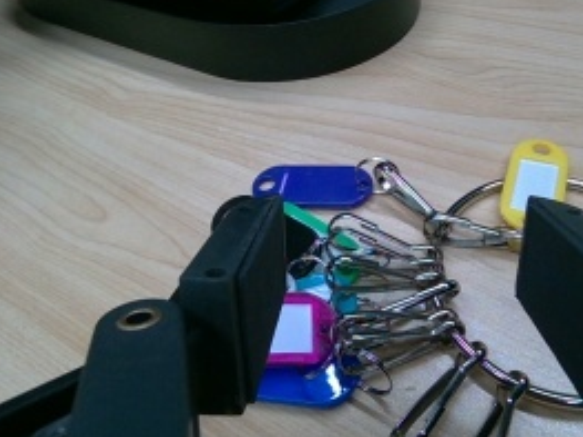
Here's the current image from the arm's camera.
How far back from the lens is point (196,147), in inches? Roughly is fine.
9 inches

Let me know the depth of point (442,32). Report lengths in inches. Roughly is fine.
10 inches

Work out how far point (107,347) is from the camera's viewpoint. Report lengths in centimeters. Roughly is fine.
7 centimeters

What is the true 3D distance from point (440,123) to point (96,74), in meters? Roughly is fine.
0.18 meters

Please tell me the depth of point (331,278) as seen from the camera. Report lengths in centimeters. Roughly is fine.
15 centimeters

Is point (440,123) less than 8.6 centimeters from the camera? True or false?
False

